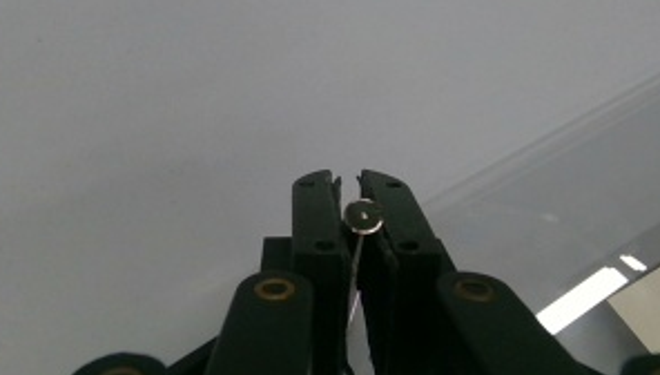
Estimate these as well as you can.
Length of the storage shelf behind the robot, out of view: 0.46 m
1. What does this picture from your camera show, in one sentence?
It shows a dark two-jawed gripper with a small round-headed metal pin between its jaws, against a mostly plain grey background.
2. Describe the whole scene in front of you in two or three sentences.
My dark gripper reaches up from the bottom of the view, with a thin metal piece with a round head between its two jaws. Behind it is a plain grey surface. On the right there is a smooth, shiny or see-through area with bright white patches near its lower edge.
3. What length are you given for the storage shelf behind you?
0.46 m
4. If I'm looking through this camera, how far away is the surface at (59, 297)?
approx. 12.3 cm
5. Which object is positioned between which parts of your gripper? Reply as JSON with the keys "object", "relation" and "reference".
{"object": "thin metal piece with a round head", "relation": "between", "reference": "the two dark gripper jaws"}
